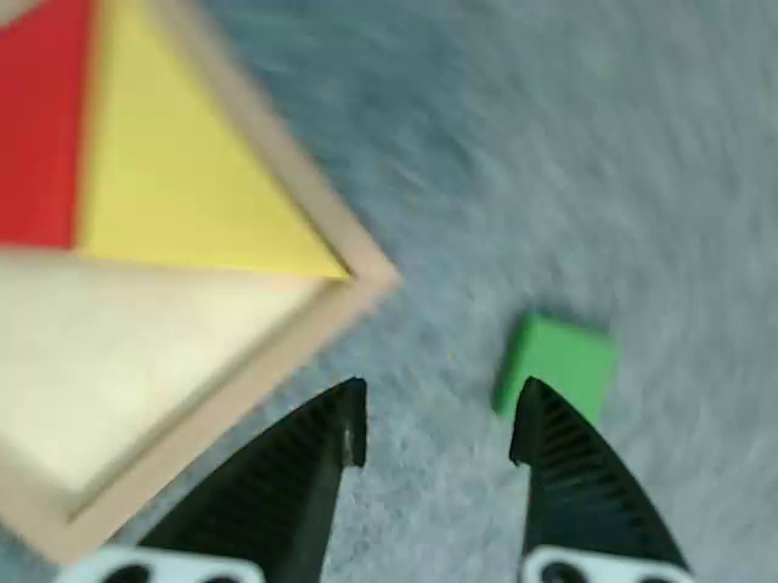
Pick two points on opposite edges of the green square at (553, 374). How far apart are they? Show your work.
Actual span ≈ 3.6 cm
Edge pixels: (506, 361), (604, 389)
Apparent span = √((604 - 506)² + (389 - 361)²) = 102 px
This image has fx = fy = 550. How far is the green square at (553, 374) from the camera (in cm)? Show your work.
Distance from the camera = focal length · actual span / apparent span = 550 · 3.6 / 102 = 19.4 cm
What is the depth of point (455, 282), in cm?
17.8
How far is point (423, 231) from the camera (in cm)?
17.3
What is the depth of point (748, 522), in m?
0.22
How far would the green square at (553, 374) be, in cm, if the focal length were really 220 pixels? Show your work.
Distance from the camera = focal length · actual span / apparent span = 220 · 3.6 / 102 = 7.8 cm
